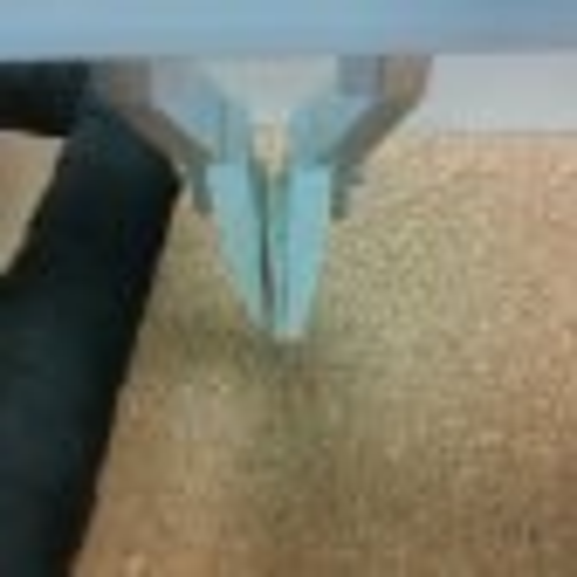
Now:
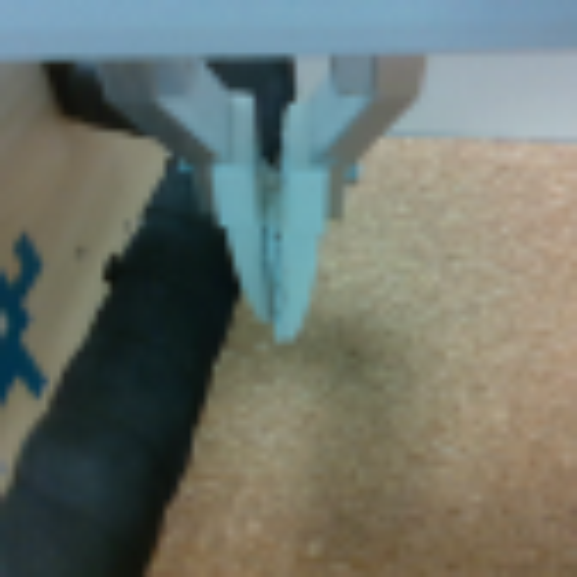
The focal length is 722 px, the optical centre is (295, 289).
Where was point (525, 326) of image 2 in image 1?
[364, 320]
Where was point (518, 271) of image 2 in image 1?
[360, 264]
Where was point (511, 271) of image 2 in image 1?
[354, 265]
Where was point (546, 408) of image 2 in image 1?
[378, 403]
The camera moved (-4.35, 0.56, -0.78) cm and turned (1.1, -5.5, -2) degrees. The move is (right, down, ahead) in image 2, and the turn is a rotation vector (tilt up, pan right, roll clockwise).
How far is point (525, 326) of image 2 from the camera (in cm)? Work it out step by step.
Match in image 1: (364, 320)
Lens distortion: small
Corrected for the turn = (364, 320) rotated by (-1.1, 5.5, 2) degrees = (434, 338)
Parallax in x = 434 - 525 = -91 px
Pixels from centre = 434 - 295 = 139 px
Depth = (focal length · move right - pixels from centre · move ahead) / parallax = (722 · (-4.35) - 139 · (-0.78)) / (-91) = (-3140.7 - (-108.42)) / (-91) = -3032.28 / (-91) = 33.3 cm
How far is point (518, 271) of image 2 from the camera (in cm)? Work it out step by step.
Match in image 1: (360, 264)
Lens distortion: small
Corrected for the turn = (360, 264) rotated by (-1.1, 5.5, 2) degrees = (431, 281)
Parallax in x = 431 - 518 = -87 px
Pixels from centre = 431 - 295 = 136 px
Depth = (focal length · move right - pixels from centre · move ahead) / parallax = (722 · (-4.35) - 136 · (-0.78)) / (-87) = (-3140.7 - (-106.08)) / (-87) = -3034.62 / (-87) = 34.9 cm
